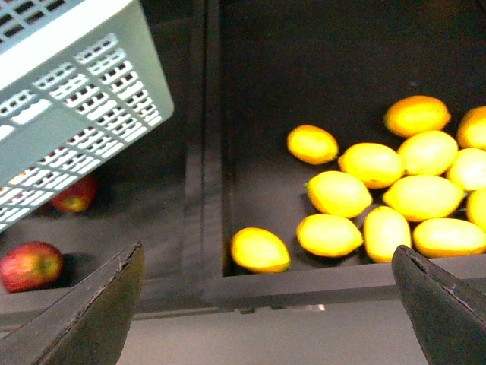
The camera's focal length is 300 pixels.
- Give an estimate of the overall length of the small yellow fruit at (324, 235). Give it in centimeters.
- About 8.5cm, I think.
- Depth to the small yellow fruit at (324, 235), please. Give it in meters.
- Around 0.386m.
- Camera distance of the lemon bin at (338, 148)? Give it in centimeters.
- 48.6cm or so.
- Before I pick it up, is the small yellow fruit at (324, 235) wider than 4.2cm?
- Yes.
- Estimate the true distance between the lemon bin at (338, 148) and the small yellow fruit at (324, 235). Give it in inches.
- It's about 6.5in.
